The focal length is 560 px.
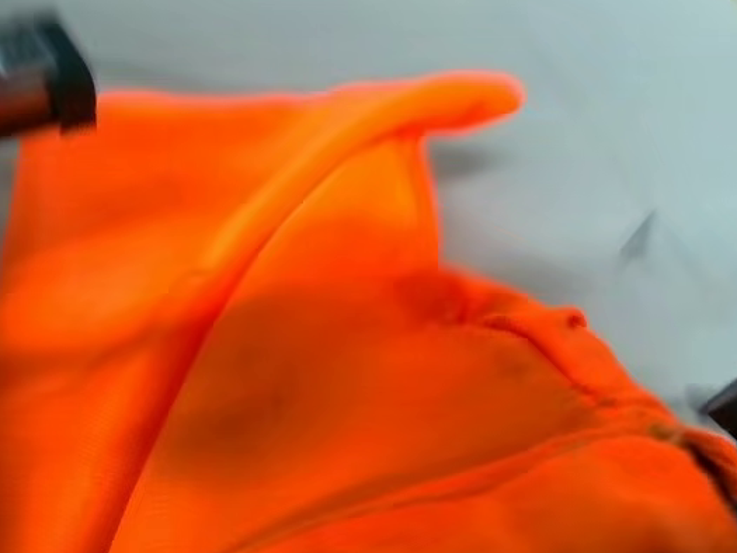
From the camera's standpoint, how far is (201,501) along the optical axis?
0.090 metres

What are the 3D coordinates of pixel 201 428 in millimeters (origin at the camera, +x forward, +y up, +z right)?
(97, -27, -30)

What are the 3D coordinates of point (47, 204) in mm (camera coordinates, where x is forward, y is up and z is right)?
(113, 15, -68)

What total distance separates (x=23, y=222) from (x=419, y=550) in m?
0.102

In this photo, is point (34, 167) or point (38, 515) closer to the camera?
point (38, 515)

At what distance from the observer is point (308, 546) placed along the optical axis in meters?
0.084

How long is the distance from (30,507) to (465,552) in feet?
0.218

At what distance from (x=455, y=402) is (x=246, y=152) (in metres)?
0.074

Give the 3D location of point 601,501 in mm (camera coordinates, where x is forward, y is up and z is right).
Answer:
(77, -31, 32)

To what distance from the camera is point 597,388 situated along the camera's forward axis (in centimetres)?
10.5

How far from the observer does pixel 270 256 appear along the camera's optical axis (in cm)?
11.8

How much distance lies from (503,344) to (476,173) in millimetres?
104

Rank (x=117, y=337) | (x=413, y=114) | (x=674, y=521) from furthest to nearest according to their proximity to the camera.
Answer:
(x=413, y=114)
(x=117, y=337)
(x=674, y=521)

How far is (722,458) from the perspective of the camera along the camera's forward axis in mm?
86

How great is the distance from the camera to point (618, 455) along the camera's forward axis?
0.082 metres

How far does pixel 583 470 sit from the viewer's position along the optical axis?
8.1cm

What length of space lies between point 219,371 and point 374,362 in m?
0.029

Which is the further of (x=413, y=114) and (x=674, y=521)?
(x=413, y=114)

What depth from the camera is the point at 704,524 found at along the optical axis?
0.073 metres

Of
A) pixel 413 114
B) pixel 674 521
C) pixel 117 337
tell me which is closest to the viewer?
pixel 674 521

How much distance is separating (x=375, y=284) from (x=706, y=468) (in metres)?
0.065

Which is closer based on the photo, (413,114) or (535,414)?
(535,414)

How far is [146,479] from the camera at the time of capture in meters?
0.091
